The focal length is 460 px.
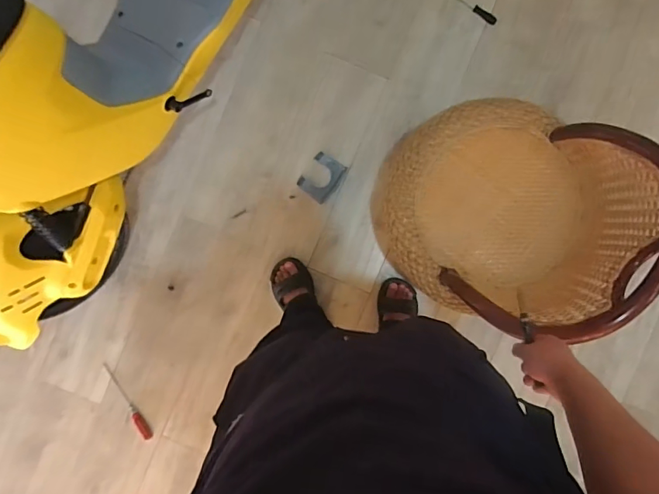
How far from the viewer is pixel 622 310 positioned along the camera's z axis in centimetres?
74.2

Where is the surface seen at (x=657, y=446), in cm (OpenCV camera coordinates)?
(29.7, 18.0, 39.7)

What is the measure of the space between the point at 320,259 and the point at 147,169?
0.575 m

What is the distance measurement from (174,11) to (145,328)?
2.765ft

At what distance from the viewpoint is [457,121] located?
1.001 meters

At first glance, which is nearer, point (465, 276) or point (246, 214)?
point (465, 276)

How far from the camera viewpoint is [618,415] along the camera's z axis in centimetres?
43.8

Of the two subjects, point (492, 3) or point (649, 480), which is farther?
point (492, 3)

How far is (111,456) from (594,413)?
1359 millimetres

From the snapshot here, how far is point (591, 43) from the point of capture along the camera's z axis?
124.5 centimetres

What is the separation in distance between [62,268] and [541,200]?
3.593 feet

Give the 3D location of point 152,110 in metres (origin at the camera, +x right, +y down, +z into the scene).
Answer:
(-0.392, -0.307, 1.074)

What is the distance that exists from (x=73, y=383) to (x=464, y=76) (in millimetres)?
1420

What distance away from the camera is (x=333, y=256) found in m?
1.352

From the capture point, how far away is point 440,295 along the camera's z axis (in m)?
1.026

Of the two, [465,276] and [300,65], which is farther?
[300,65]

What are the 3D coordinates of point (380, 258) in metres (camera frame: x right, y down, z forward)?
(0.153, 0.031, 1.355)

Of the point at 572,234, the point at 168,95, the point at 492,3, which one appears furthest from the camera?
the point at 492,3

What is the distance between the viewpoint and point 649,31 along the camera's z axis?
1.228m

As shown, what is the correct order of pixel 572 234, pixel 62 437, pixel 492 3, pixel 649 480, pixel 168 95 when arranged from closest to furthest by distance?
1. pixel 649 480
2. pixel 572 234
3. pixel 168 95
4. pixel 492 3
5. pixel 62 437

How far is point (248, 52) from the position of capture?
1335 millimetres

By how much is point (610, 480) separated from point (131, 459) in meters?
1.328

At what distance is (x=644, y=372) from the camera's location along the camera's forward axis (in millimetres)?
1396
